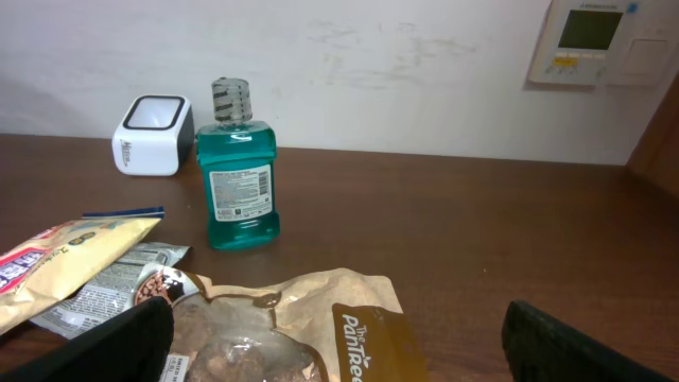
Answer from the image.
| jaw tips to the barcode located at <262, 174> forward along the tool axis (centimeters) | 24.6 |
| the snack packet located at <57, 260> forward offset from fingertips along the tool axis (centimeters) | 14.8 |
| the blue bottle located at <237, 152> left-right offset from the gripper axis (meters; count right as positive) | -0.094 |
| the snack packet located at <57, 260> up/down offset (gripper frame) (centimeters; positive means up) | -9.1 |
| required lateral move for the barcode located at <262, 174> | left |
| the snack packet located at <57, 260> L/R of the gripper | left |
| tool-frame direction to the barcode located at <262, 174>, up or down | down |
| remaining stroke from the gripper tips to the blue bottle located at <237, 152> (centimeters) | 23.3 |
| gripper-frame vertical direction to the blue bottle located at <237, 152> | down |
